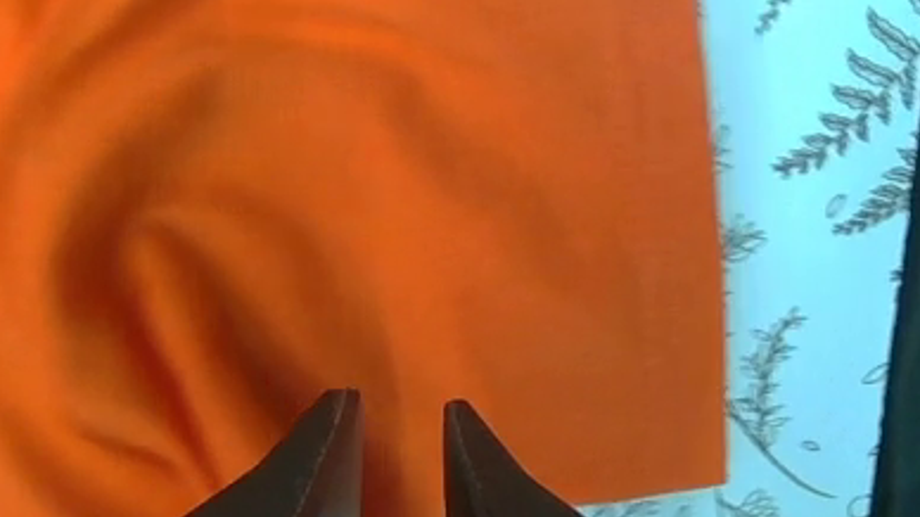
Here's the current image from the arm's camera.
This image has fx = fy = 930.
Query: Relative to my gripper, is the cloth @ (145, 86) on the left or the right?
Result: Left.
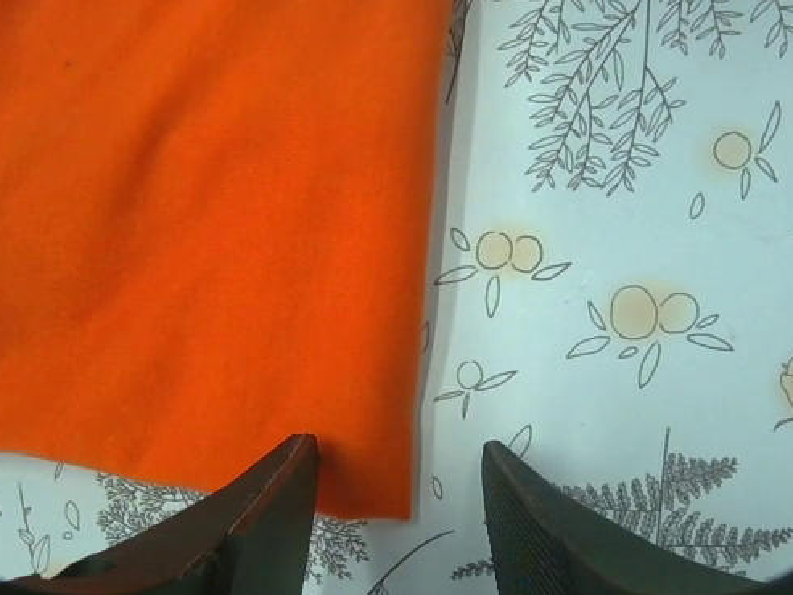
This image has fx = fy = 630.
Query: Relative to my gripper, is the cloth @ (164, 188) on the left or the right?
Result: Left.
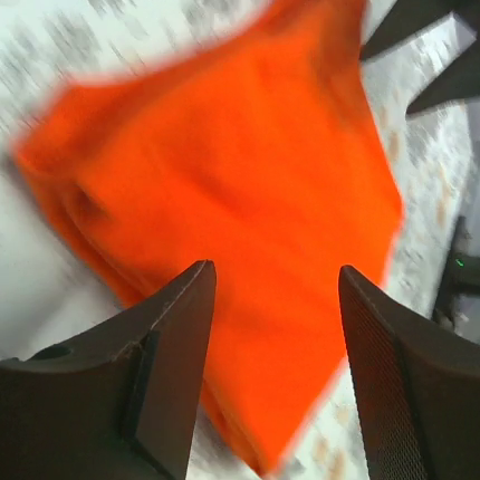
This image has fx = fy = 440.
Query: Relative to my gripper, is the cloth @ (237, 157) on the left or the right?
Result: Left.
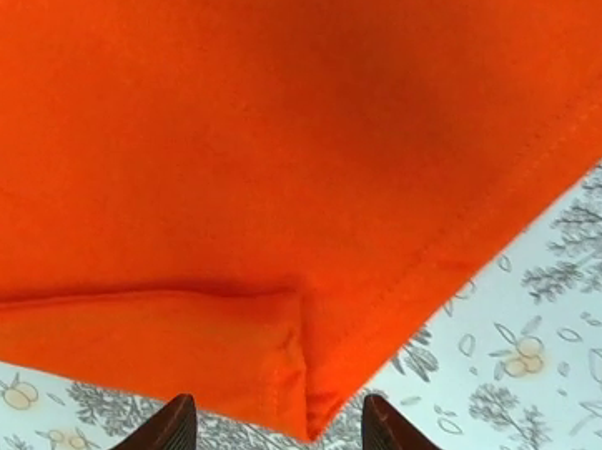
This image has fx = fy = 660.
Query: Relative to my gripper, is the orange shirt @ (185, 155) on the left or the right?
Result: Left.
